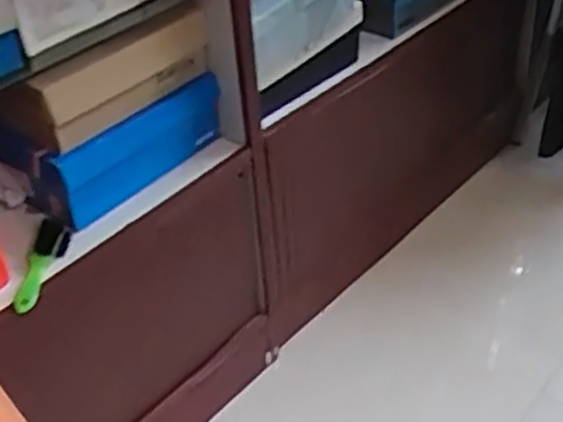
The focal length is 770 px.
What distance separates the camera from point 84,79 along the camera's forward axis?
3.769 ft

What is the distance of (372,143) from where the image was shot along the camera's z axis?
165.2 cm

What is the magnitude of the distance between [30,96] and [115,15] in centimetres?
15.6

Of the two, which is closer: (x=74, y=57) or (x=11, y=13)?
(x=11, y=13)

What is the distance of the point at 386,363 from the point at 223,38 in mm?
1025

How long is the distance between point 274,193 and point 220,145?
0.559 ft

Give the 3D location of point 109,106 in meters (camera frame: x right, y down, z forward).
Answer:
(-0.261, -0.159, 1.163)

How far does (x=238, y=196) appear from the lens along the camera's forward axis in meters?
1.30

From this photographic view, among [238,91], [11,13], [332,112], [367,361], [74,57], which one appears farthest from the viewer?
[367,361]

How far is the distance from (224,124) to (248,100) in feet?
0.18

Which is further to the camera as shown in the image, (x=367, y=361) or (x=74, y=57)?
(x=367, y=361)

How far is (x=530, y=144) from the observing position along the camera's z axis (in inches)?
81.75

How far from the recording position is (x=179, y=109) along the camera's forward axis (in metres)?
1.19

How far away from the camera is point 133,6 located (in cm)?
104.6

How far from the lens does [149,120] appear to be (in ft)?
3.88

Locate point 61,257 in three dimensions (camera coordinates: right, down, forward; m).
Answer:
(-0.313, 0.066, 1.091)

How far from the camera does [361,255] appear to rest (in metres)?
1.72

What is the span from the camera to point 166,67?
45.67 inches

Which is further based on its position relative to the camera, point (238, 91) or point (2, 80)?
point (238, 91)

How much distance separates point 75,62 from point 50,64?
0.122 ft

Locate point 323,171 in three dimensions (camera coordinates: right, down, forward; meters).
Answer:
(0.086, -0.080, 1.592)

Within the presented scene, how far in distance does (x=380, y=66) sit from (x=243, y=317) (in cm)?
58.2

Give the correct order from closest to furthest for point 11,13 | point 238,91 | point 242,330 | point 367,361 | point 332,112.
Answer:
point 11,13 < point 238,91 < point 242,330 < point 332,112 < point 367,361
